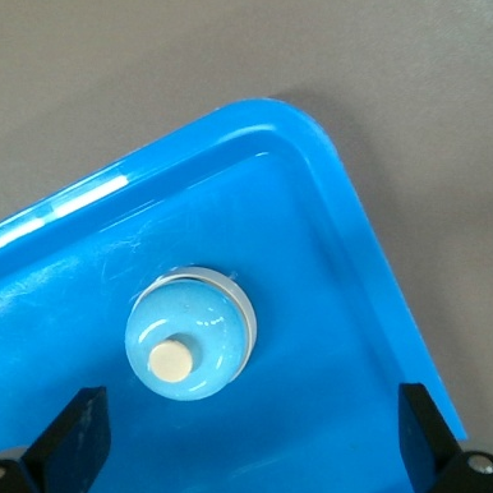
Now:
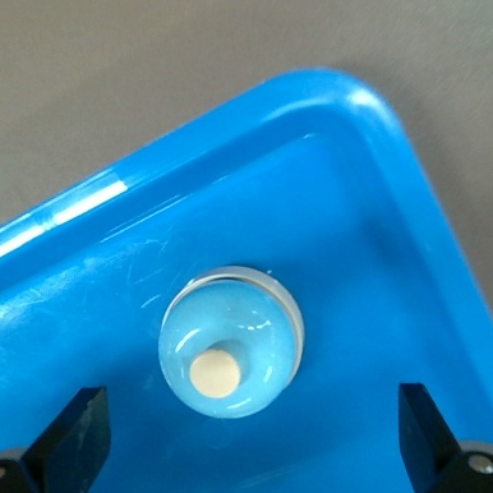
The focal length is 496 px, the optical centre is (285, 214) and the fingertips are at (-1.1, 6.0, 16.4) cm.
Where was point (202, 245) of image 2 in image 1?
[168, 247]
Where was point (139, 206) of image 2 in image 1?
[113, 211]
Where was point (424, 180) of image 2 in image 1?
[354, 200]
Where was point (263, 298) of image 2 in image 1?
[219, 297]
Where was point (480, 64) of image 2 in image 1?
[415, 94]
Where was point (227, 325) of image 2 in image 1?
[185, 319]
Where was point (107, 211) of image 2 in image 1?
[86, 215]
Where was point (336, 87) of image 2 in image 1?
[281, 116]
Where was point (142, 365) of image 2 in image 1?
[114, 353]
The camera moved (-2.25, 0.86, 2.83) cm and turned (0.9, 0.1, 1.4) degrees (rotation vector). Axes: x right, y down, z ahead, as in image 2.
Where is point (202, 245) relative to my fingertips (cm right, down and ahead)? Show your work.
Match in image 1: (168, 247)
Lens distortion: small
Without the rotation = (168, 247) rotated by (-0.9, -0.1, -1.4) degrees = (168, 258)
Parallax in x = 168 - 202 = -34 px
Pixels from centre = 168 - 285 = -117 px
Depth = (focal length * move right - pixels from centre * move ahead) / parallax = (496 * (-2.25) - (-117) * 2.83) / (-34) = (-1116 - (-331.11)) / (-34) = -784.89 / (-34) = 23.1 cm
Right of the camera = (x - centre x) * depth / focal length = (202 - 285) * 23.1 / 496 = -3.9 cm
Down from the camera = (y - centre y) * depth / focal length = (245 - 214) * 23.1 / 496 = 1.4 cm
From the fingertips = (right, down, depth) - fingertips = (-3.9, 1.4, 23.1) - (-1.1, 6.0, 16.4) = (-2.8, -4.6, 6.7) cm
If I closed now, would that point be between the fingertips? no
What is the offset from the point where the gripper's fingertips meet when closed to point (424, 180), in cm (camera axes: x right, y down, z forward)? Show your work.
Match in image 1: (354, 200)
Lens distortion: small
Without the rotation = (354, 200) rotated by (-0.9, -0.1, -1.4) degrees = (353, 206)
Parallax in x = 353 - 424 = -71 px
Pixels from centre = 353 - 285 = 68 px
Depth = (focal length * move right - pixels from centre * move ahead) / parallax = (496 * (-2.25) - 68 * 2.83) / (-71) = (-1116 - 192.44) / (-71) = -1308.44 / (-71) = 18.4 cm
Right of the camera = (x - centre x) * depth / focal length = (424 - 285) * 18.4 / 496 = 5.2 cm
Down from the camera = (y - centre y) * depth / focal length = (180 - 214) * 18.4 / 496 = -1.3 cm
From the fingertips = (right, down, depth) - fingertips = (5.2, -1.3, 18.4) - (-1.1, 6.0, 16.4) = (6.3, -7.3, 2.0) cm
If I closed now, would that point be between the fingertips? no
